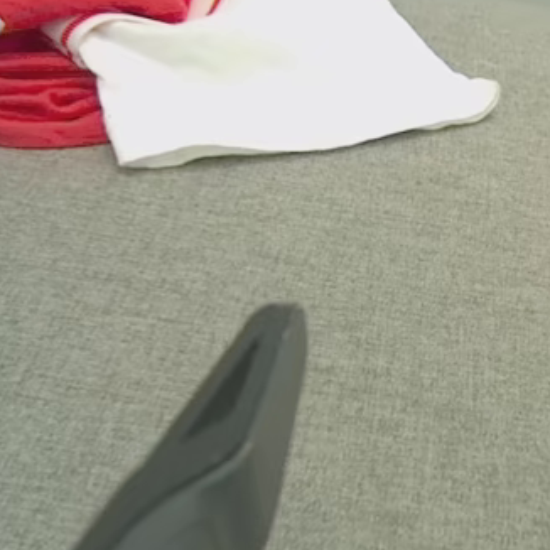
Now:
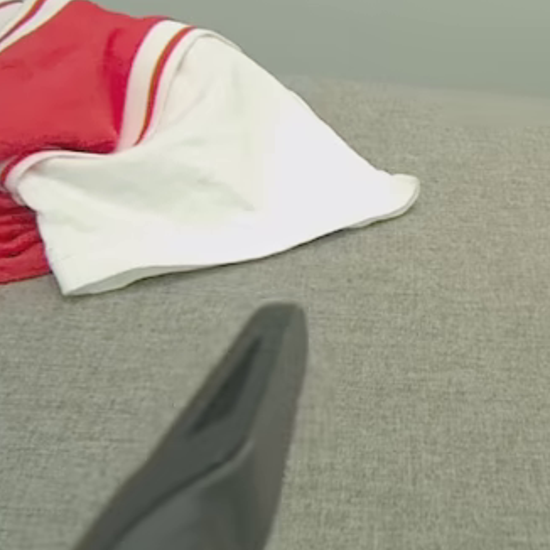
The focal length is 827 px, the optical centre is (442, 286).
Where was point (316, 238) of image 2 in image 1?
[386, 136]
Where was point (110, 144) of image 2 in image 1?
[178, 13]
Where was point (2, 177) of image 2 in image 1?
[64, 37]
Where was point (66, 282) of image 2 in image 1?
[123, 153]
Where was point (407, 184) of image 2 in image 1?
[487, 90]
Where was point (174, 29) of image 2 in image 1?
out of view
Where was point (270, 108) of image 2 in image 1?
out of view
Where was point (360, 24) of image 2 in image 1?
out of view
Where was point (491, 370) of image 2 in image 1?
out of view
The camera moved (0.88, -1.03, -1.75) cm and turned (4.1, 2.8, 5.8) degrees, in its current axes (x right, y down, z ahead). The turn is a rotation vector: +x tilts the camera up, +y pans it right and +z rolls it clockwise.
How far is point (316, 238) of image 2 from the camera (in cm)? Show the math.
Match in image 1: (386, 136)
Lens distortion: small
With the camera's turn undone = (386, 136) rotated by (-4.1, -2.8, -5.8) degrees = (334, 204)
Disparity in y = 204 − 238 = -34 px
Pixels from centre = 204 − 286 = -82 px
Depth = (focal length × move down − pixels from centre × move ahead) / disparity = (827 × (-1.03) − (-82) × (-1.75)) / (-34) = (-851.81 − 143.5) / (-34) = -995.31 / (-34) = 29.3 cm
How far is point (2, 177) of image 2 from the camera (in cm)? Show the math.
Match in image 1: (64, 37)
Lens distortion: small
With the camera's turn undone = (64, 37) rotated by (-4.1, -2.8, -5.8) degrees = (0, 136)
Disparity in y = 136 − 177 = -41 px
Pixels from centre = 136 − 286 = -150 px
Depth = (focal length × move down − pixels from centre × move ahead) / disparity = (827 × (-1.03) − (-150) × (-1.75)) / (-41) = (-851.81 − 262.5) / (-41) = -1114.31 / (-41) = 27.2 cm
